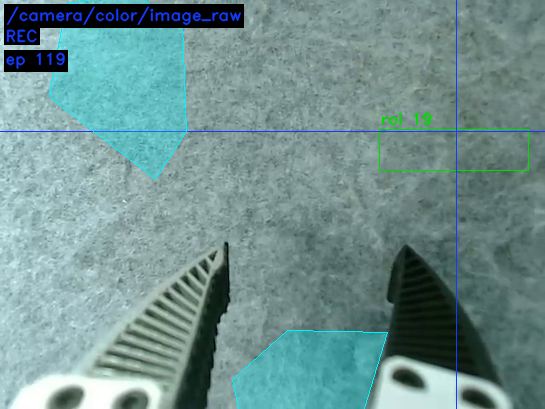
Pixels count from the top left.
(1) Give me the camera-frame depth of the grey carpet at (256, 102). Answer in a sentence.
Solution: That's 192 mm.
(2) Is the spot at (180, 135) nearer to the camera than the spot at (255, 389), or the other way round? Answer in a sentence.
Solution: The spot at (255, 389) is nearer the lens.
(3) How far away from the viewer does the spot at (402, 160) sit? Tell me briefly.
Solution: About 173 mm.
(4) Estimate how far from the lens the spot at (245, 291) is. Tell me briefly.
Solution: Estimated at 172 mm.
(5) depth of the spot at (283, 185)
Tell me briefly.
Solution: Close to 180 mm.
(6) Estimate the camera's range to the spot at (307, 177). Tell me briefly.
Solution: Depth: 179 mm.
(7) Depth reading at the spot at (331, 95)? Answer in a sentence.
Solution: It's 184 mm away.
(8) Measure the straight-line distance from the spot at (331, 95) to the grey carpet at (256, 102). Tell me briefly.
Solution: Straight line: 37 mm.
